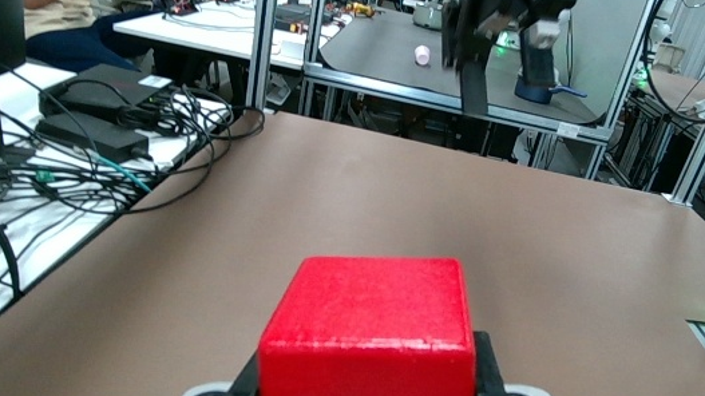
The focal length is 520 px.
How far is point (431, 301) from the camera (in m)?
0.154
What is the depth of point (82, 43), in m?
2.207
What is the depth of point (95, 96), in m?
1.058
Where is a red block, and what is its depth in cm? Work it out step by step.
Location: (368, 357)
Opposite edges: (260, 367), (474, 367)
Size in the image = 474 - 260 = 214 px
Actual size: about 5.7 cm
Distance = focal length * actual size / size in the image = 520 * 5.7 / 214 = 13.9 cm
